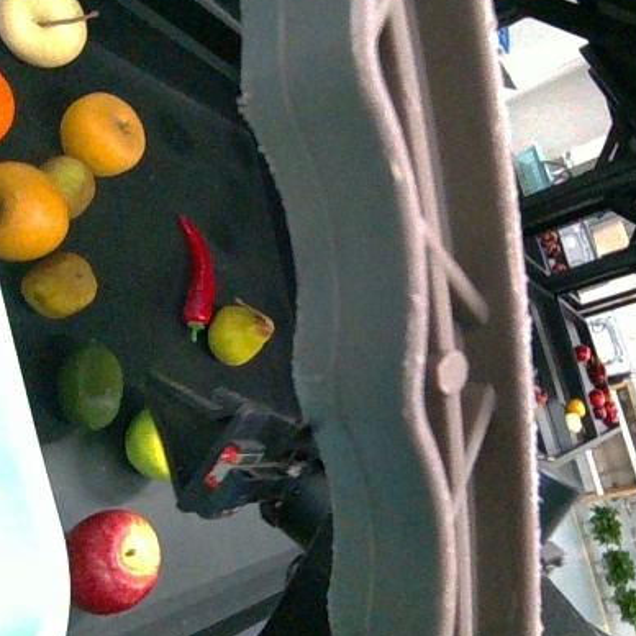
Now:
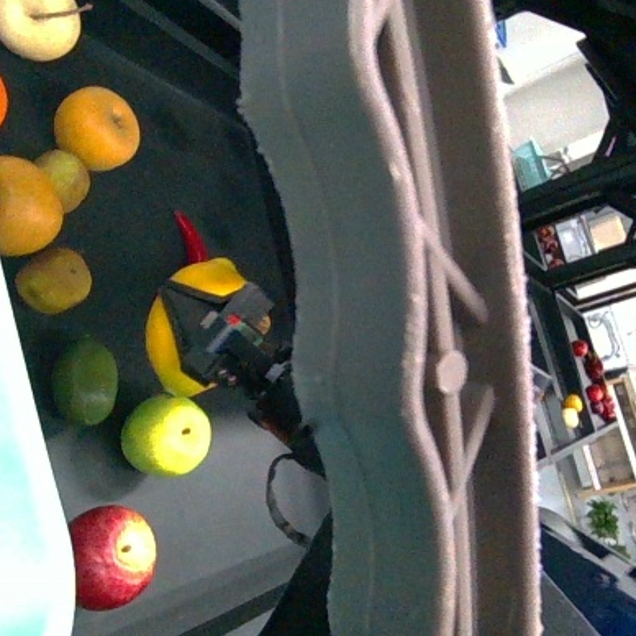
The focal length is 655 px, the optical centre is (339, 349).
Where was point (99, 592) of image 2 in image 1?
[103, 596]
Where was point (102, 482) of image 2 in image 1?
[106, 486]
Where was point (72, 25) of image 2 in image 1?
[79, 32]
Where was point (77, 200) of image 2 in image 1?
[83, 206]
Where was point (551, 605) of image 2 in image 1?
on the gripper
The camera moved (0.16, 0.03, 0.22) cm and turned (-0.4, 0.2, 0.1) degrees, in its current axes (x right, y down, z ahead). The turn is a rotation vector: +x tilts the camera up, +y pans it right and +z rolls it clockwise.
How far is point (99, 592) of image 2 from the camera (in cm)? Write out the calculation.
Match in image 1: (103, 596)
Lens distortion: small
Without the rotation = (103, 596) rotated by (0.4, -0.2, -0.1) degrees = (101, 592)
Shift in x = 101 - 99 = 2 px, too small to triangulate
Depth ≈ 49.9 cm
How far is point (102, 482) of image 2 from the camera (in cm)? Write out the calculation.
Match in image 1: (106, 486)
Lens distortion: small
Without the rotation = (106, 486) rotated by (0.4, -0.2, -0.1) degrees = (104, 482)
Shift in x = 104 - 102 = 2 px, too small to triangulate
Depth ≈ 58.5 cm
